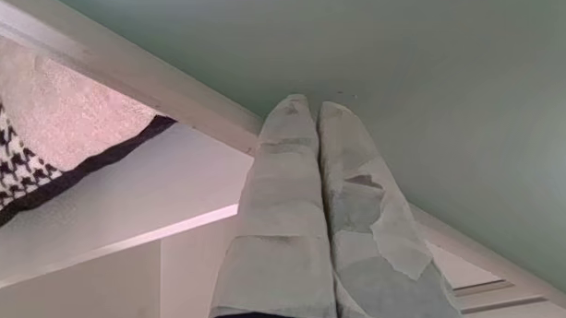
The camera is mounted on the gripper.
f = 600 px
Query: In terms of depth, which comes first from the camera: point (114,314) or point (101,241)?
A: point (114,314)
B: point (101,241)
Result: B
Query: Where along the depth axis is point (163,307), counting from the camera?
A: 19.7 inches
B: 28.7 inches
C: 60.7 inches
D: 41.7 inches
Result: D
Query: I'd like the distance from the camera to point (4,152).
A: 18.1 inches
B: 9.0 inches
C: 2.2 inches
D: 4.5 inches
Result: A
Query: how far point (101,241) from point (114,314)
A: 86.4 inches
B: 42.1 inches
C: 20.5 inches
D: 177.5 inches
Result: C
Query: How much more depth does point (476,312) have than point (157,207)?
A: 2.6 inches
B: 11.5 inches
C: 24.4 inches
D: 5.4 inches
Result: B
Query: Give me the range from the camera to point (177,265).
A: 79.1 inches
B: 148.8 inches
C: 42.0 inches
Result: C
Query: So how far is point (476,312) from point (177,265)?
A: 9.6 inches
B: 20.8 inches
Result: B
